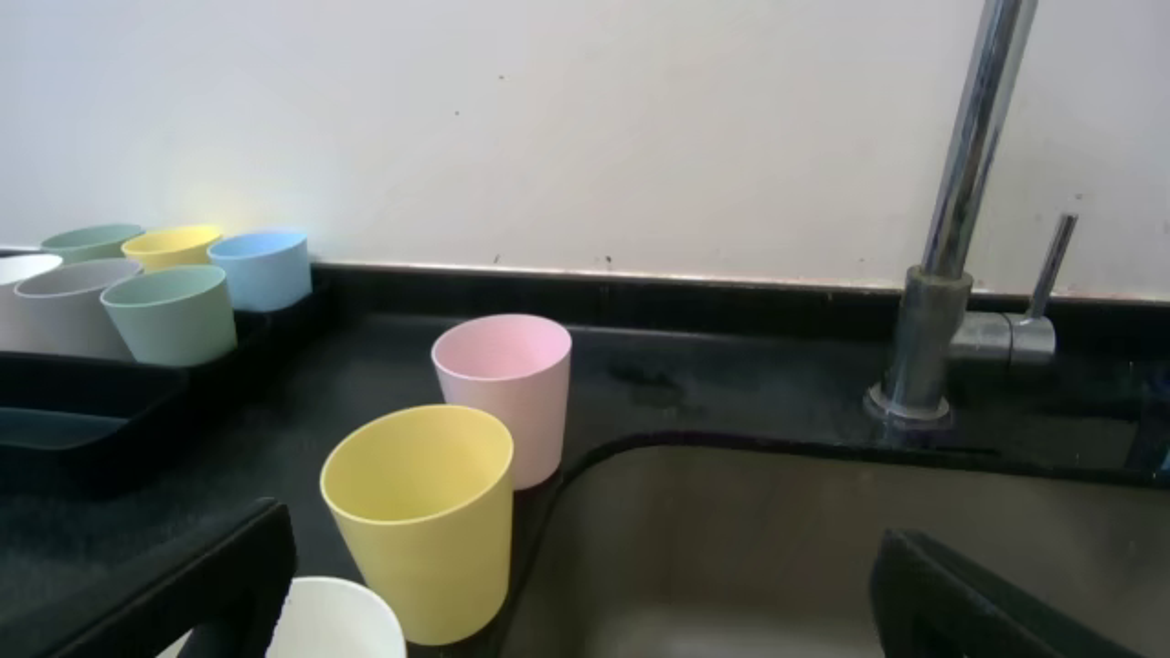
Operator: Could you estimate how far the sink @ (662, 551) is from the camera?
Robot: The depth is 31.0 cm.
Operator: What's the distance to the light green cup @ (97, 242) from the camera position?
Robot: 56.1 cm, roughly.
